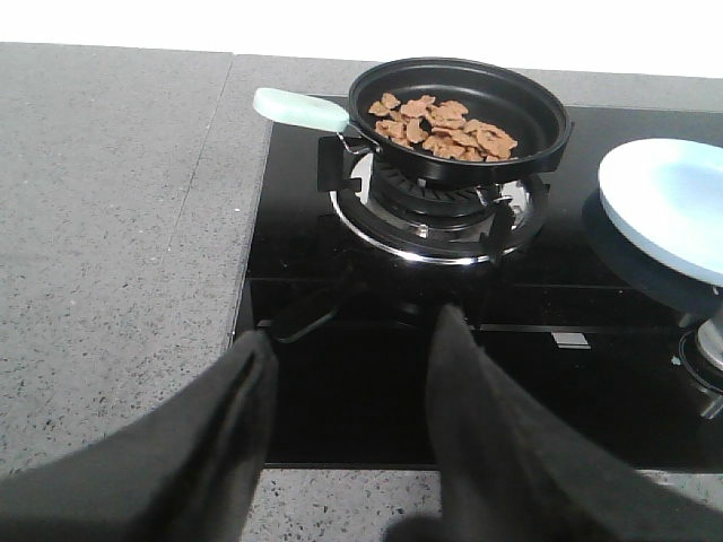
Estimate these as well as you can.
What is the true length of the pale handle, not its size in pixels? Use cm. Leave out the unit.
6.1

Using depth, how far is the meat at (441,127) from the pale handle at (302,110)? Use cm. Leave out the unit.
12.6

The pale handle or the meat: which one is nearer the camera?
pale handle

